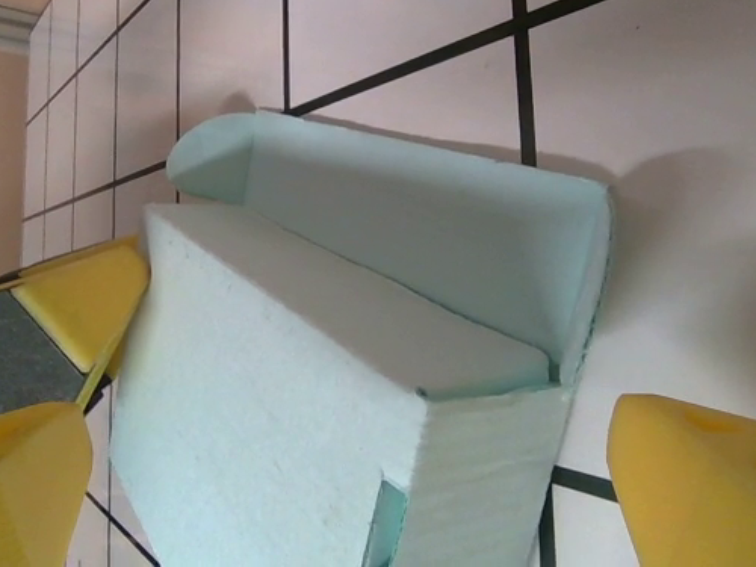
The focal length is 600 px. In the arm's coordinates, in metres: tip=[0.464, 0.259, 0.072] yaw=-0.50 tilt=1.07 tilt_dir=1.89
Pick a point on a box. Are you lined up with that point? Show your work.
Box: at (350, 356)
Going straight down, the gripper lands at: (437, 416)
Error right in the picture ≈ -0.017 m
Error up in the picture ≈ 0.010 m
Picture right, in the arm's axes = (cos(yaw), sin(yaw)) = (cos(-0.50), sin(-0.50)) = (0.878, -0.479)
Picture up, in the arm's axes = (-sin(yaw), cos(yaw)) = (0.479, 0.878)
Move = error right * picture right + error up * picture up = -0.017 * (0.878, -0.479) + 0.010 * (0.479, 0.878) = (-0.010, 0.017) m
Target = tip + move = (0.464, 0.259) + (-0.010, 0.017) = (0.454, 0.276) m
Distance to move = sqrt((-0.010)^2 + 0.017^2) = 0.01972 m
Lined up (within 0.02 m)? 0.01972 < 0.02, so yes
